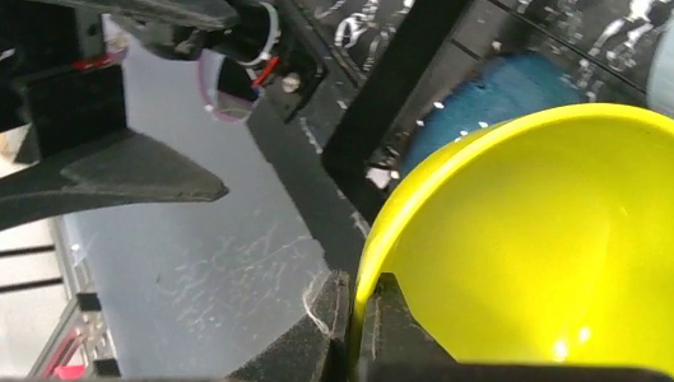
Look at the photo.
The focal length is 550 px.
Of point (543, 96) and point (150, 149), the one in front from the camera's view is point (543, 96).
The Euclidean distance from point (482, 344) to point (543, 96) measures 13 centimetres.
Between point (194, 209) and point (221, 12), the one that lies farther from the camera is point (194, 209).
